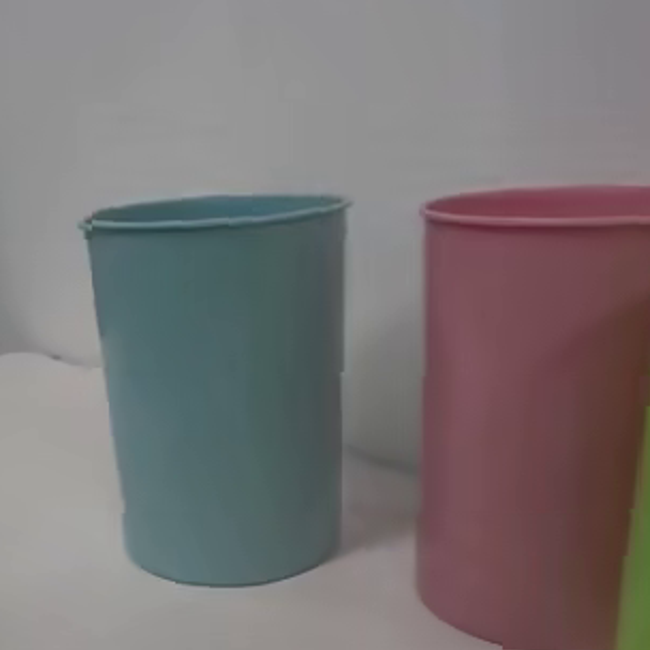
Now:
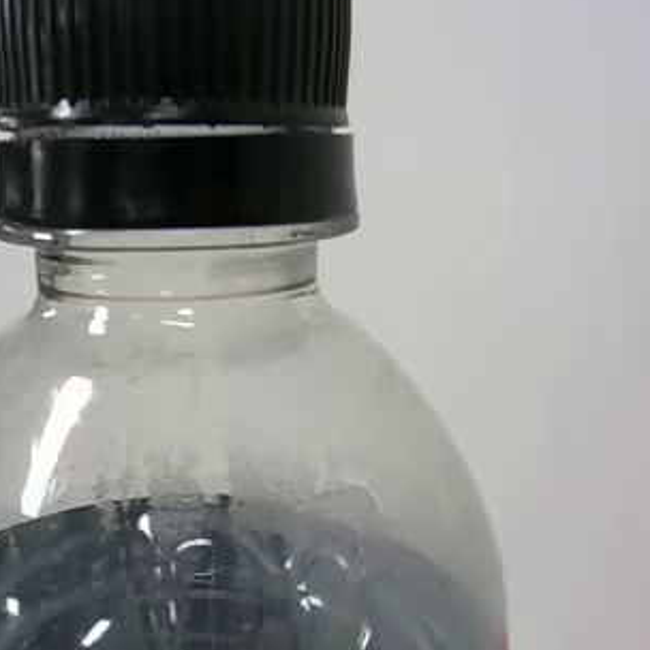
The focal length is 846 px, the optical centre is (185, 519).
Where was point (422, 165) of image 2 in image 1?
out of view
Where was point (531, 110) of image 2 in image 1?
out of view
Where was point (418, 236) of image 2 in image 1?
out of view
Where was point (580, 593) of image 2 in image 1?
[471, 146]
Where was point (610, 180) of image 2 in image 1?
out of view
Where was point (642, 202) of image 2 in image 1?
out of view
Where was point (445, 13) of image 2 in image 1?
out of view
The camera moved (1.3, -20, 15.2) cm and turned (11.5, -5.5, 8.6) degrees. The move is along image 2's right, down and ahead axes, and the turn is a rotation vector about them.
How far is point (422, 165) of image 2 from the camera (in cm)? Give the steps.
Match in image 1: out of view, so can't triangulate
Depth by eye ≈ 40.4 cm
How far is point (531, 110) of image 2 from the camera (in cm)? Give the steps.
Match in image 1: out of view, so can't triangulate
Depth by eye ≈ 35.5 cm
